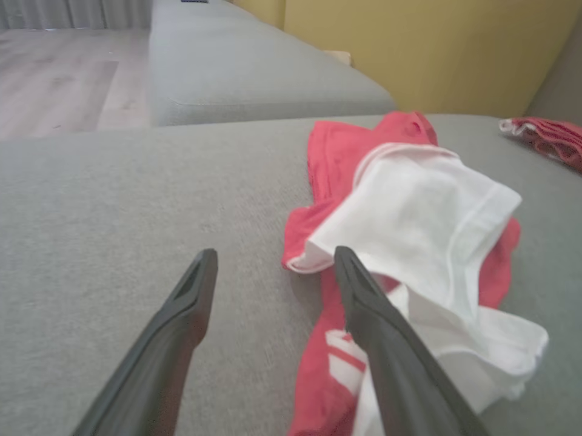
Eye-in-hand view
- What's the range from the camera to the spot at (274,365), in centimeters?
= 15.2
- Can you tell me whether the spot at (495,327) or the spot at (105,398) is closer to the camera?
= spot at (105,398)
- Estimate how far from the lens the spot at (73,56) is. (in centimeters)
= 195.5
